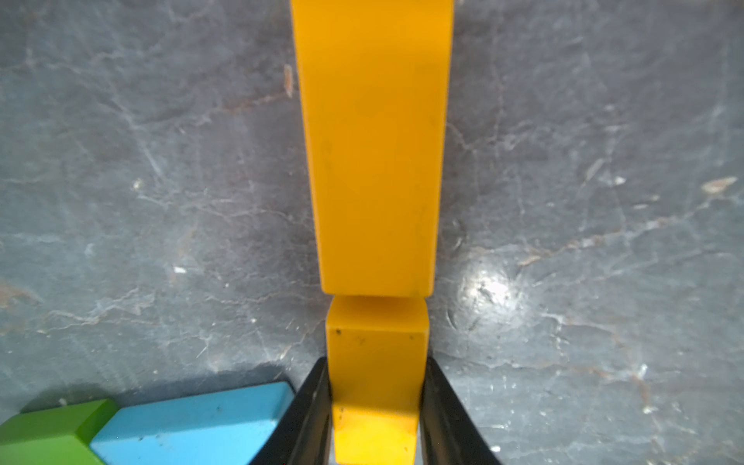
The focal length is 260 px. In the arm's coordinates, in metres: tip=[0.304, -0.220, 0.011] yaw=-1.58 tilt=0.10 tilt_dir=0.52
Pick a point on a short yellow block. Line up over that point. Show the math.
Short yellow block: pixel (376, 363)
Where the gripper would land: (375, 372)
Offset right in the picture ≈ 0.002 m
Offset up in the picture ≈ 0.018 m
Picture right, in the arm's axes = (cos(yaw), sin(yaw)) = (cos(-1.58), sin(-1.58)) = (-0.009, -1.000)
Picture up, in the arm's axes = (-sin(yaw), cos(yaw)) = (1.000, -0.009)
Move = offset right × picture right + offset up × picture up = 0.002 × (-0.009, -1.000) + 0.018 × (1.000, -0.009) = (0.018, -0.002) m
Target = tip + move = (0.304, -0.220) + (0.018, -0.002) = (0.322, -0.222) m
Length of the move = √(0.018² + (-0.002)²) = 0.018 m
Lined up already (within 0.02 m)? 0.018 < 0.02, so yes
